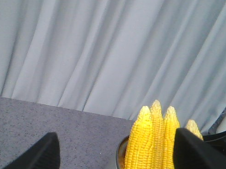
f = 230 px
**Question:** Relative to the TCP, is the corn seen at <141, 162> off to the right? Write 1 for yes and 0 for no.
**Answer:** 1

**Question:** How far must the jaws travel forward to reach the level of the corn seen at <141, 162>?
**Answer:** Approx. 18.3 centimetres.

